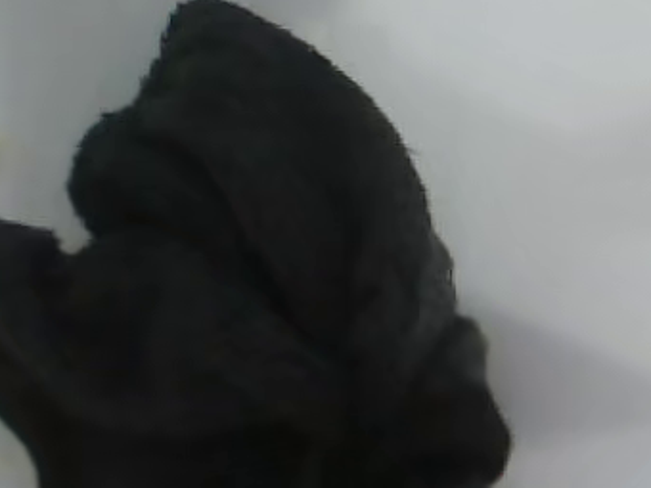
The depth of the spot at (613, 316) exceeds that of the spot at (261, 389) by 0.049 m.
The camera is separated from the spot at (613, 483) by 0.158 m.
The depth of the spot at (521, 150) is 0.160 m.
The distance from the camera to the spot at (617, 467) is 0.158 m.
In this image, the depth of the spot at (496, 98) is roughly 0.160 m.
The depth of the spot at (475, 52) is 0.161 m.
